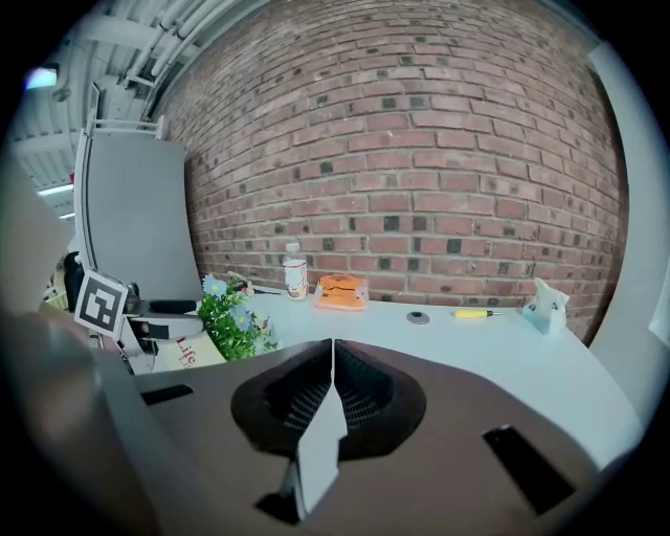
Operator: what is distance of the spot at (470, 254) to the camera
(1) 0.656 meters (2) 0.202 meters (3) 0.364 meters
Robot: 3
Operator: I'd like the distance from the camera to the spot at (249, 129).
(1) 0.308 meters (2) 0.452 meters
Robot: 2
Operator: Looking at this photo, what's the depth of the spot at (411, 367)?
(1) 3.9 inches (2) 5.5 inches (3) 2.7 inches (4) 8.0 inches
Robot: 3
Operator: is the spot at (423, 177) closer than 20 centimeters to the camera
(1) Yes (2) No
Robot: 2
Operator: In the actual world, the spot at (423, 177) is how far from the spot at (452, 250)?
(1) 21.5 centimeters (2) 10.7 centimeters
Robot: 1
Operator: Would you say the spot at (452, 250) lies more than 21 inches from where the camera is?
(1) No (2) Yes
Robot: 1
